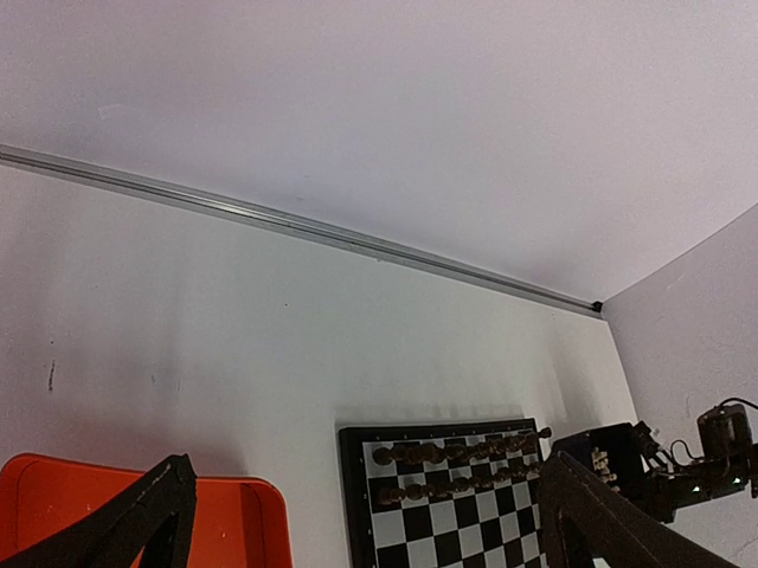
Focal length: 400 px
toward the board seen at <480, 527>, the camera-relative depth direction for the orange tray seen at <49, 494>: farther
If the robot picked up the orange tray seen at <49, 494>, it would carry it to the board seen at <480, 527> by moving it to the right in the frame.
